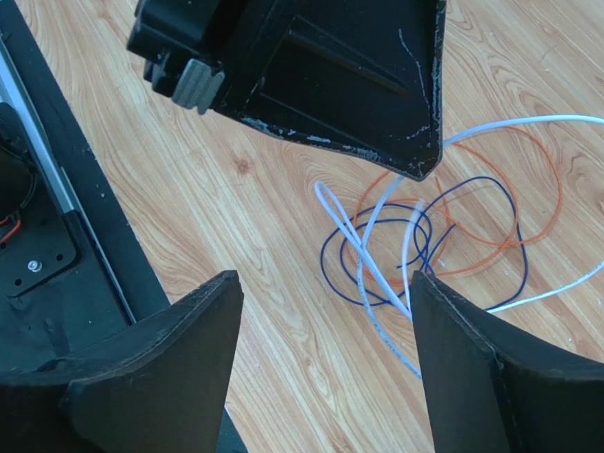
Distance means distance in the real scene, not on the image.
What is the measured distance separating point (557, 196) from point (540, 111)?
85 millimetres

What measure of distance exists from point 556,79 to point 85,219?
0.466 m

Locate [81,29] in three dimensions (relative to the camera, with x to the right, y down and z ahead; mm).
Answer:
(-241, -216, 500)

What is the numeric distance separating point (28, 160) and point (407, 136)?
41.2 cm

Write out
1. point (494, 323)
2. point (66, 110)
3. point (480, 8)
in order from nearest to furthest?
point (494, 323)
point (480, 8)
point (66, 110)

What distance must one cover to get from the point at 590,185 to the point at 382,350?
0.761 feet

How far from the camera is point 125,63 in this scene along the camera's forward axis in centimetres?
47.7

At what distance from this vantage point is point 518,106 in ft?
1.330

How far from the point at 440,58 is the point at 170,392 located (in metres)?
0.108

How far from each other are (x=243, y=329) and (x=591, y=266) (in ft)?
0.961

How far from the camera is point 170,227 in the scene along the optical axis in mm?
410

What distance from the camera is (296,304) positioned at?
37.3 cm

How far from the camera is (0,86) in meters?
0.482

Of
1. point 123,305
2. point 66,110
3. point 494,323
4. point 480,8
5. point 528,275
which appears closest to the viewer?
point 494,323

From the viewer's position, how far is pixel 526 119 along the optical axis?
39.7cm

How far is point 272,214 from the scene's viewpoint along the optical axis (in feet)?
1.316

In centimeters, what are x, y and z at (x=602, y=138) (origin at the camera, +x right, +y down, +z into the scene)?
(27.1, -7.9, 38.5)

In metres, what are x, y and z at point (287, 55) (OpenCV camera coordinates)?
(-0.003, -0.041, 0.108)

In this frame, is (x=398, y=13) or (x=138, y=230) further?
(x=138, y=230)

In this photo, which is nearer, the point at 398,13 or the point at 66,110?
the point at 398,13

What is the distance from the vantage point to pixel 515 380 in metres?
0.063

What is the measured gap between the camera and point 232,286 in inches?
5.31

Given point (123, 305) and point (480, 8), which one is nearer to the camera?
point (123, 305)
